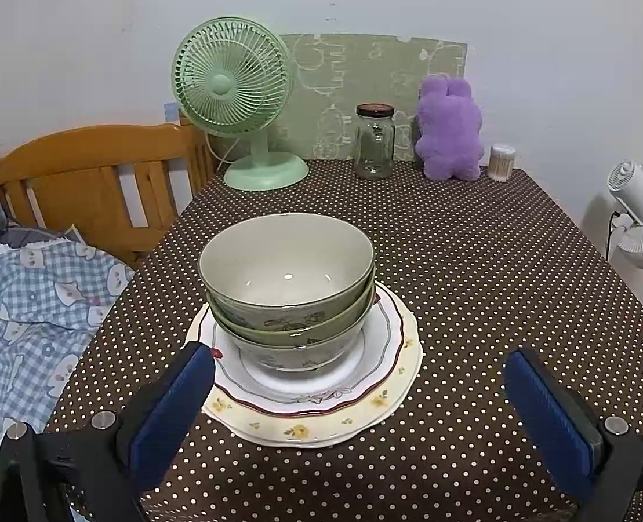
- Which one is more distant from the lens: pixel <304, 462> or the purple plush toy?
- The purple plush toy
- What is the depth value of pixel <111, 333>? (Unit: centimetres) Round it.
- ~36 centimetres
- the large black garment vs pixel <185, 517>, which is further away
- I don't see the large black garment anywhere in the frame.
